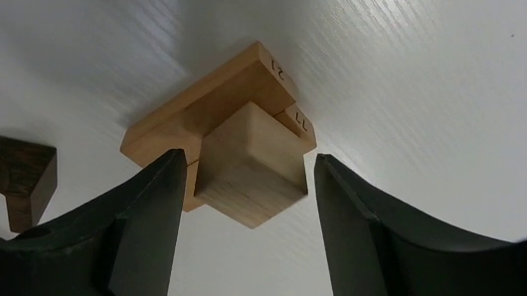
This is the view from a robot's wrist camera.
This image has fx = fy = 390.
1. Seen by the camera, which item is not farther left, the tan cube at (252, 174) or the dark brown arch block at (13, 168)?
the tan cube
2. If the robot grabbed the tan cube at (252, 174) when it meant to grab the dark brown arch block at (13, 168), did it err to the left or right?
right
